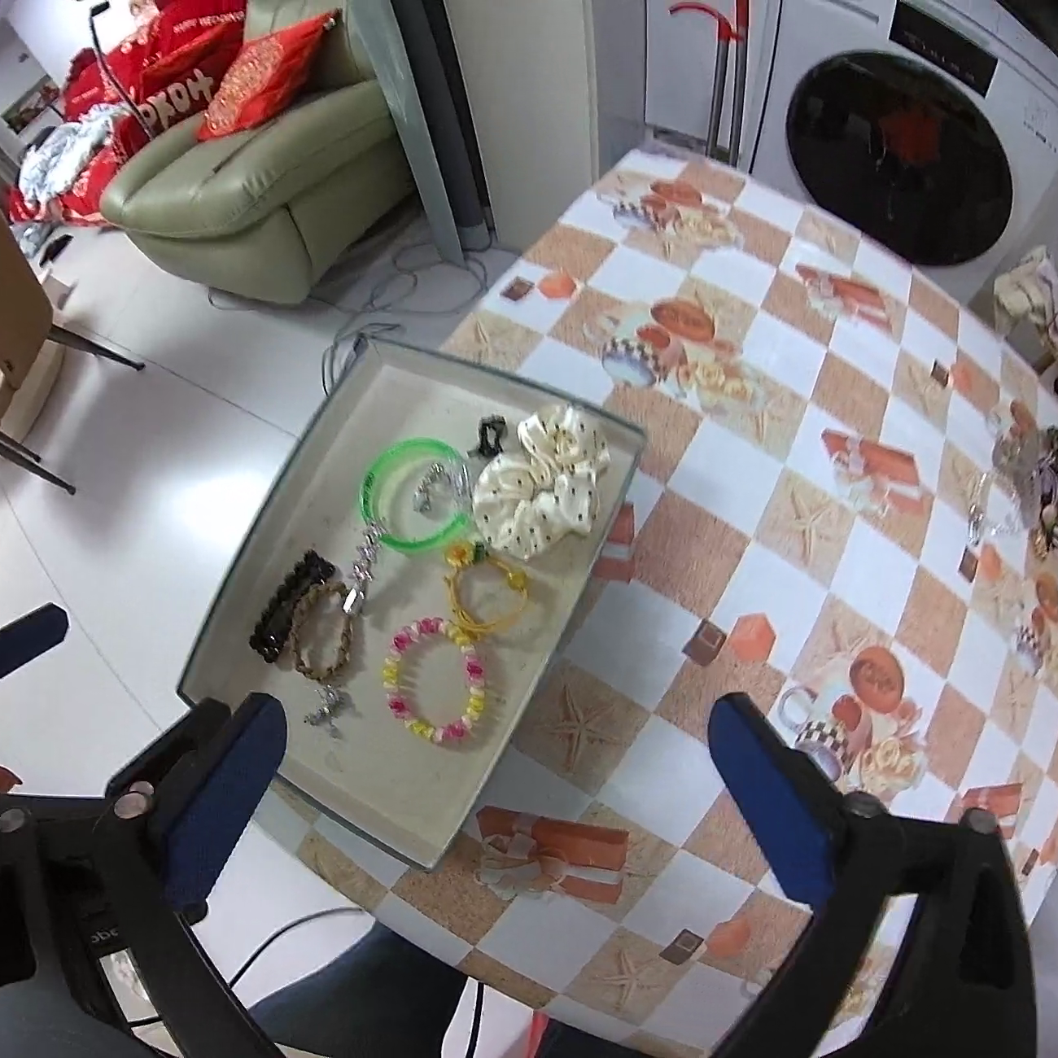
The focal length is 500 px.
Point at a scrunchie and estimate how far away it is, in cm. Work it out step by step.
Pixel: (538, 494)
Opposite edges: (498, 550), (596, 424)
Apparent size = √((596 - 498)² + (550 - 424)²) = 160 px
Real size ≈ 9.4 cm
Distance from the camera = focal length × real size / apparent size = 500 × 9.4 / 160 = 29.4 cm
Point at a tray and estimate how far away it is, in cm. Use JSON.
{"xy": [402, 791], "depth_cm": 28.2}
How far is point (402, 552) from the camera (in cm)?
31.6
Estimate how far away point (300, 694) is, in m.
0.304
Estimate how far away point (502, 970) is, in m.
0.241
